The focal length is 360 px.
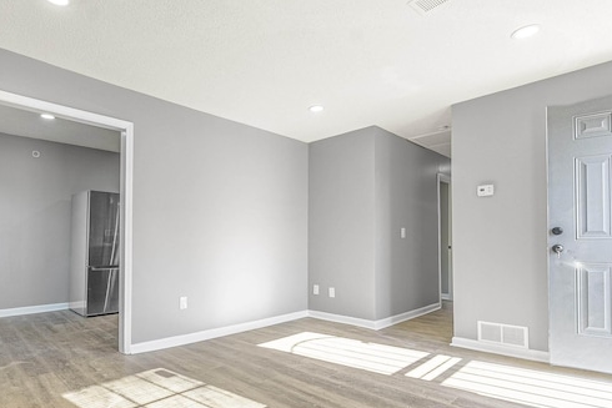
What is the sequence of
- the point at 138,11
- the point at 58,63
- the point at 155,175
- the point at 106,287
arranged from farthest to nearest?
the point at 106,287
the point at 155,175
the point at 58,63
the point at 138,11

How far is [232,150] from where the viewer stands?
4.34m

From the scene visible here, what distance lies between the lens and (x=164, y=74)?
3.10m

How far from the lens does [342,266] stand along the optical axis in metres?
4.80

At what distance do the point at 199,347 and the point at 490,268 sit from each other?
295cm

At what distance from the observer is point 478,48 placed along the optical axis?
9.53 feet

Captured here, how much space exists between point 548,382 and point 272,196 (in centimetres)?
336

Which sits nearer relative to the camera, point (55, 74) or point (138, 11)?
point (138, 11)

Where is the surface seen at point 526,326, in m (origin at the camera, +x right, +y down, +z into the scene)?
(1.97, 1.11, 3.38)

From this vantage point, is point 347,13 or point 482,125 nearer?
point 347,13

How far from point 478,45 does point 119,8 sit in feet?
8.25

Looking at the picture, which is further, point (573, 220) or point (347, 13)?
point (573, 220)

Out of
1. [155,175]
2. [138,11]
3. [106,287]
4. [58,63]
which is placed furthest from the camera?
[106,287]

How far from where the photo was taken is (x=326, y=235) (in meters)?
5.04

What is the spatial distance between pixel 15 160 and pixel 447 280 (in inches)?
290

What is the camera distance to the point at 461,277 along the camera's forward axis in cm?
379

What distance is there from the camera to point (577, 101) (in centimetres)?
332

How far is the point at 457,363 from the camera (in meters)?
3.17

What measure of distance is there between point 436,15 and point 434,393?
2.52 meters

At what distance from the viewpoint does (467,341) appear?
366cm

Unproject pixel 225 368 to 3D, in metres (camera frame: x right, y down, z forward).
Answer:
(-0.67, 1.37, 2.87)

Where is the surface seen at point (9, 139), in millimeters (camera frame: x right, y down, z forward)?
(-4252, -931, 4869)

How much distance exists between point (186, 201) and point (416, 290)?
3453 millimetres
